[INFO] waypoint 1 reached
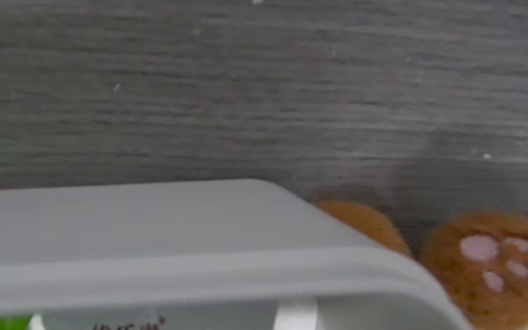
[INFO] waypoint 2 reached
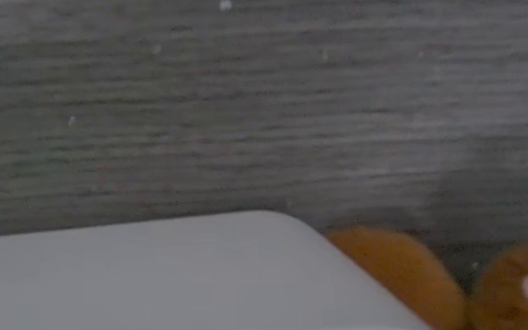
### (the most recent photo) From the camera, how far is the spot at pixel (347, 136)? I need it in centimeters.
11 cm

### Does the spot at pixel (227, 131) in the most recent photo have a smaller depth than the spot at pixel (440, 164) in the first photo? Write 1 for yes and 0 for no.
1

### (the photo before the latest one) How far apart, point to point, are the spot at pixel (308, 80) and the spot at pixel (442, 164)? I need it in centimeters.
5 cm

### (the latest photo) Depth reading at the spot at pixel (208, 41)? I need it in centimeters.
10 cm

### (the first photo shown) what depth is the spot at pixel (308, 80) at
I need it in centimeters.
13 cm

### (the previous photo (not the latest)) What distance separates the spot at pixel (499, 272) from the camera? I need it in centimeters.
12 cm

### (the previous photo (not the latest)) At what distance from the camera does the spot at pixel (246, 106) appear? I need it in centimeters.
12 cm

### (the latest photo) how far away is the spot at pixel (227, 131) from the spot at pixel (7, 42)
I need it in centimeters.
5 cm

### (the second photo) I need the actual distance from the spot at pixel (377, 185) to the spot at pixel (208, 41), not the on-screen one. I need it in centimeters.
5 cm

